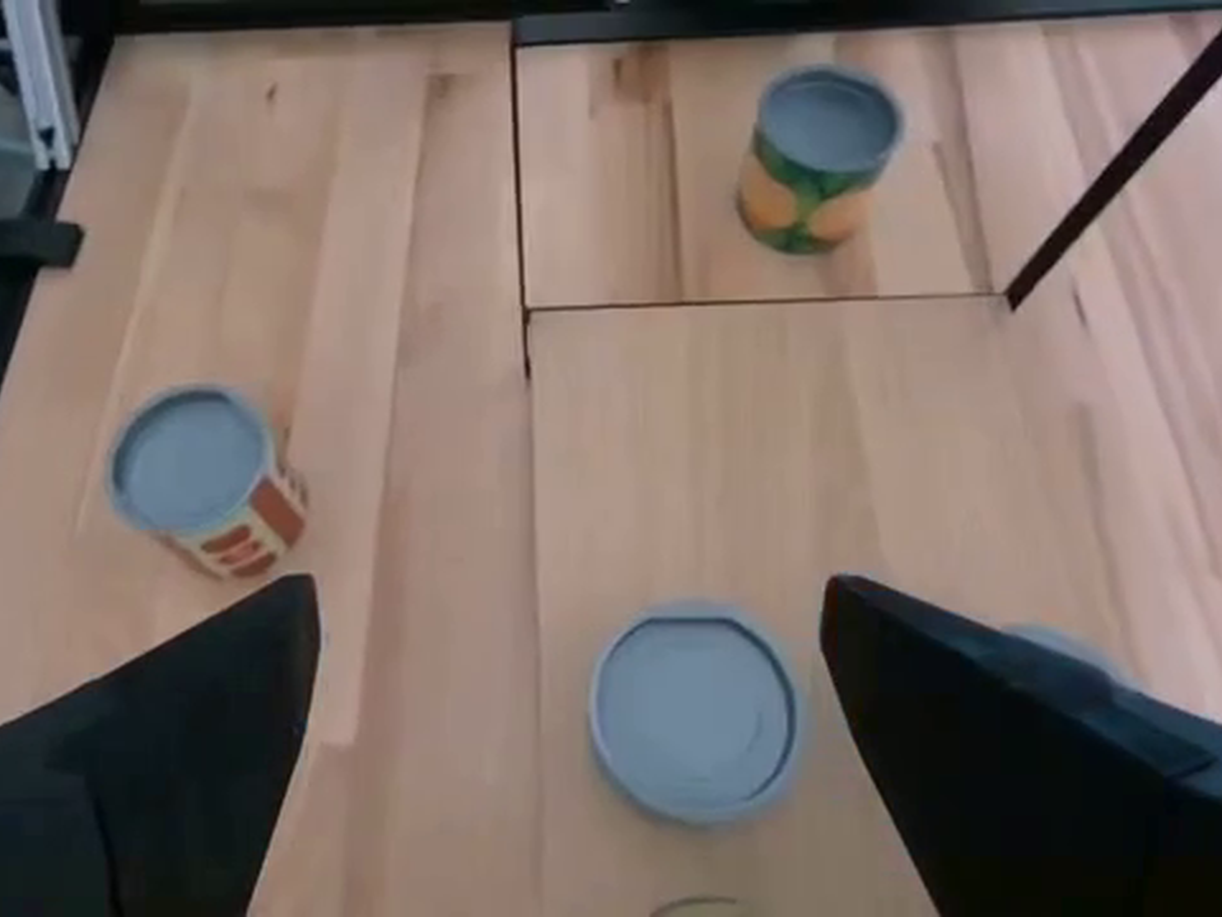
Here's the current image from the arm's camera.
Turning the picture a quarter turn clockwise, is the red-labelled loose can at 199,480 then below or above the grey-topped can at 696,709?
above

Suppose a light puff of air blows the red-labelled loose can at 199,480 slightly toward the camera's right. Do the red-labelled loose can at 199,480 and the grey-topped can at 696,709 end up closer together or further apart?
closer together

Suppose the image is rotated 180 degrees. Which of the red-labelled loose can at 199,480 or the grey-topped can at 696,709 would end up nearer the top edge?
the grey-topped can

